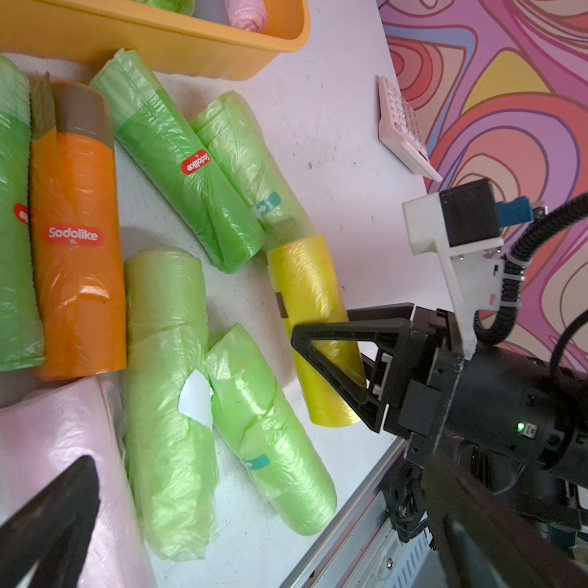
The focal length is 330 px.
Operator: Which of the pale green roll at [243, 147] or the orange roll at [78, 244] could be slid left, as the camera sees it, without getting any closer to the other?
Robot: the orange roll
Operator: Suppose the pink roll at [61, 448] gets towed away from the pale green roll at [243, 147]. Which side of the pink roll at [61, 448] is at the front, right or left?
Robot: left
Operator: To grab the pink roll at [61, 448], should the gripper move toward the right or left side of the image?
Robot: left
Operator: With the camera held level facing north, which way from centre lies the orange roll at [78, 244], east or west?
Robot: west
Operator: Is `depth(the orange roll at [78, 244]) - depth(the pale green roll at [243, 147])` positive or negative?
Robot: negative
